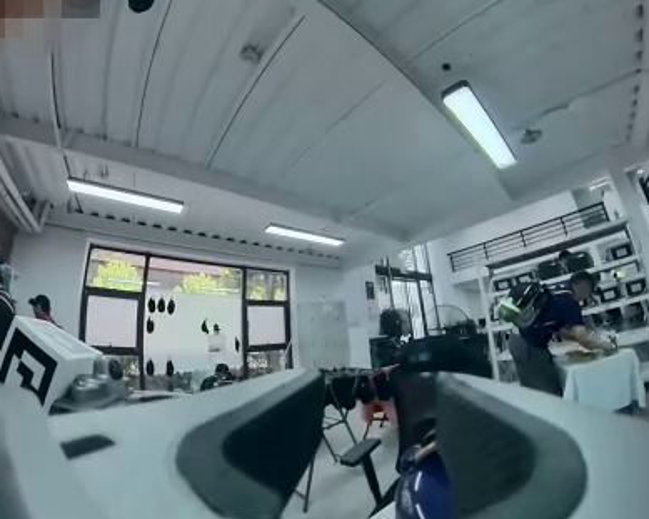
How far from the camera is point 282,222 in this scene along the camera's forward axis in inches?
144.31

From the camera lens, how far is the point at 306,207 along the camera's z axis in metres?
3.137

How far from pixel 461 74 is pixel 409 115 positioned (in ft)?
1.774

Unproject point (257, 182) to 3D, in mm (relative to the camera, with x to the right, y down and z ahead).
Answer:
(-751, -836, 2752)

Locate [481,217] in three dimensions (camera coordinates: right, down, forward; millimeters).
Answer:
(2329, -631, 3267)

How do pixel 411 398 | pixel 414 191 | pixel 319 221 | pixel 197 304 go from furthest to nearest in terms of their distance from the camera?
pixel 197 304 → pixel 319 221 → pixel 414 191 → pixel 411 398

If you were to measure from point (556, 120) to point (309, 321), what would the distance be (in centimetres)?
486.9

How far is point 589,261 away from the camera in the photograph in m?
1.773

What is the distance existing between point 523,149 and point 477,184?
75.5cm

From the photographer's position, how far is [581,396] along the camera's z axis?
1099 mm

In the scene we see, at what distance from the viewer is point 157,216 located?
129.98 inches

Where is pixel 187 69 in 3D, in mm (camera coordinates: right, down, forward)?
(-987, -1252, 1413)

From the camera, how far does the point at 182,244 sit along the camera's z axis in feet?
12.615

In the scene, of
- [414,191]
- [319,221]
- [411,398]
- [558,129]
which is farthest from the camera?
[319,221]

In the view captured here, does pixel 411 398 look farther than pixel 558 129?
No

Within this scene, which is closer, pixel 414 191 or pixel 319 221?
pixel 414 191

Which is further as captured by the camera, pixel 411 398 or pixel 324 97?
pixel 324 97

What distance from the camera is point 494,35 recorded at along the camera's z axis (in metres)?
1.051

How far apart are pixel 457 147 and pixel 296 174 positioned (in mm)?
1709

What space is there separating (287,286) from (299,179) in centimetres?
283.1

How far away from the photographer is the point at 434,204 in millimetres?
3283

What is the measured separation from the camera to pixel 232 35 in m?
1.224

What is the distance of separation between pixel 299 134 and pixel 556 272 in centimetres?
308.0
